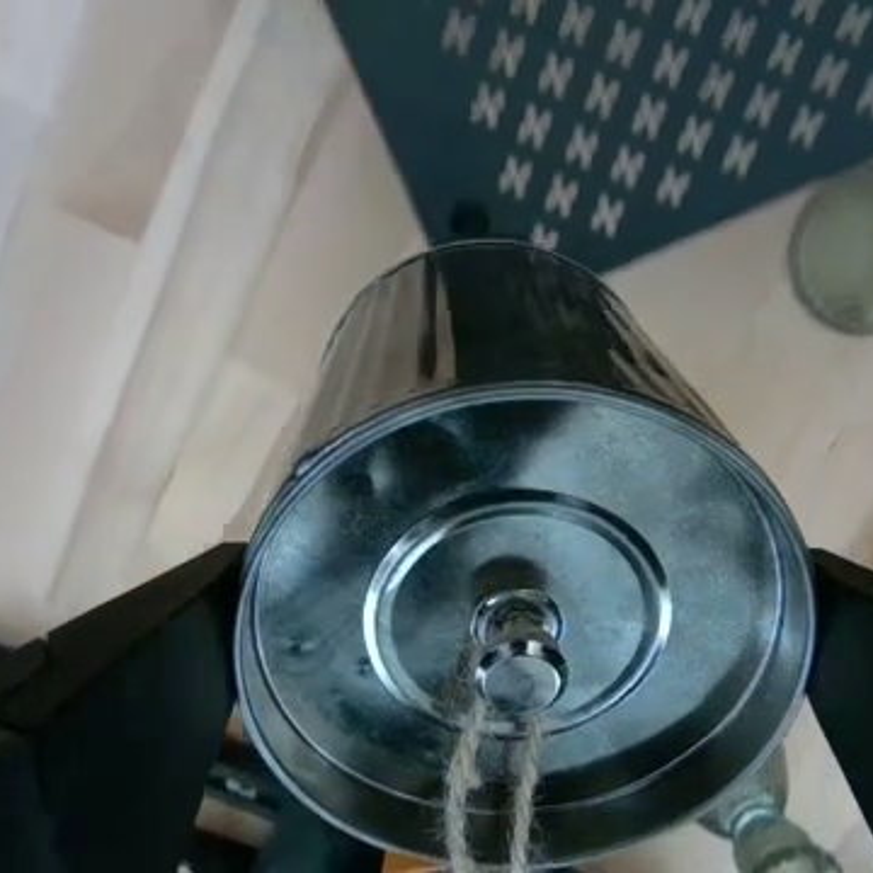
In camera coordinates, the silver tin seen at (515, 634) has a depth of 10 cm.
